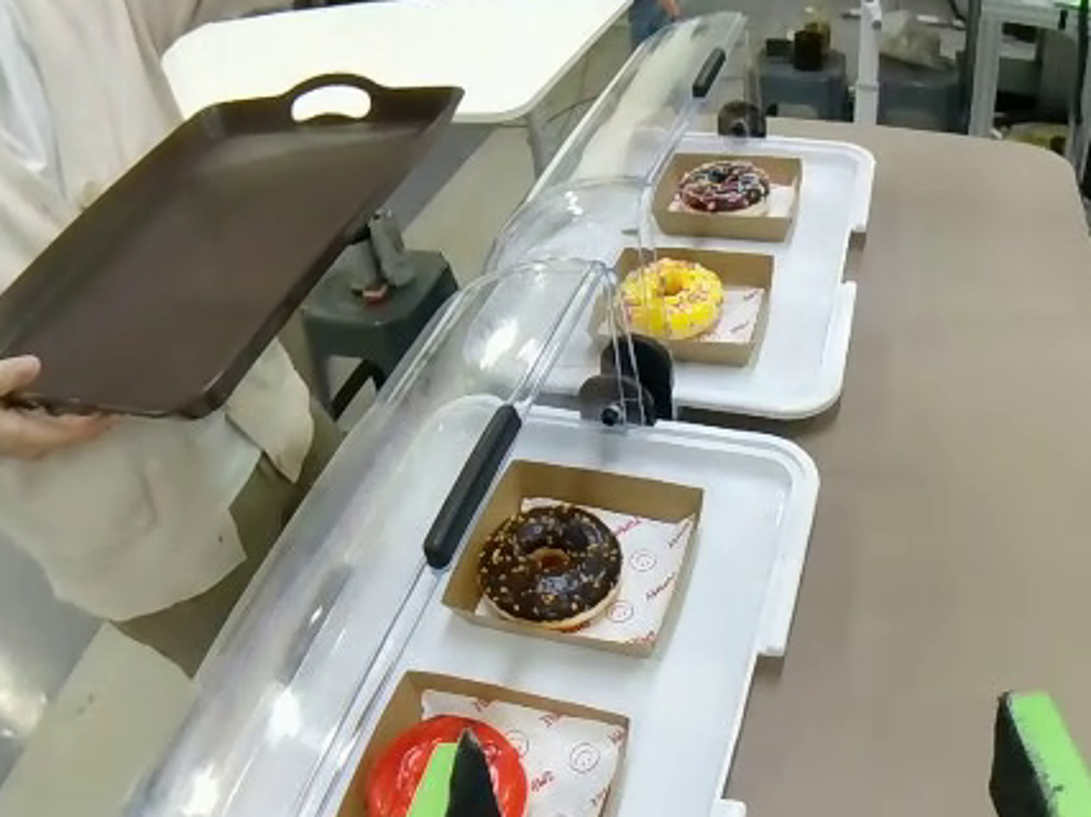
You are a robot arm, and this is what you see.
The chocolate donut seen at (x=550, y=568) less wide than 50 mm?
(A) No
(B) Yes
A
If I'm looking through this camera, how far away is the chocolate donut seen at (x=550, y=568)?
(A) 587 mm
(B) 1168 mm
A
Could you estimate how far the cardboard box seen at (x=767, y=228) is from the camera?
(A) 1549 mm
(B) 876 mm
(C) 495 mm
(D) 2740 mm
B
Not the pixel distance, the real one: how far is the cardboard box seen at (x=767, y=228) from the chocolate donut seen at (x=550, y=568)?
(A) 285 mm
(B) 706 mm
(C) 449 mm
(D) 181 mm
C
